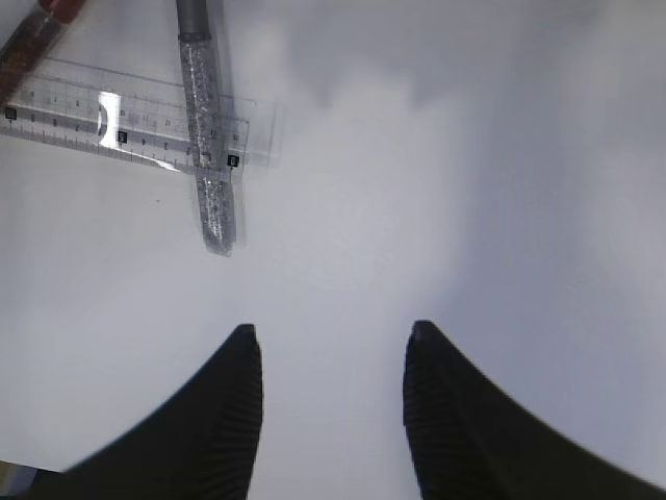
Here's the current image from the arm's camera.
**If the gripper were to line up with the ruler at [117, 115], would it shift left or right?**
left

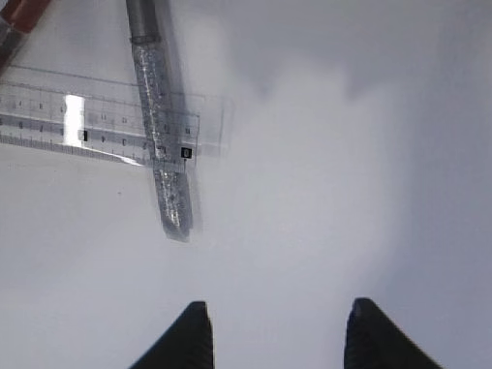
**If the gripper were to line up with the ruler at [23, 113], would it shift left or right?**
left

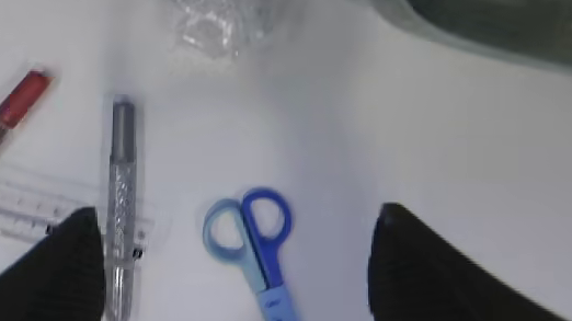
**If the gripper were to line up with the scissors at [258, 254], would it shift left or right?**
right

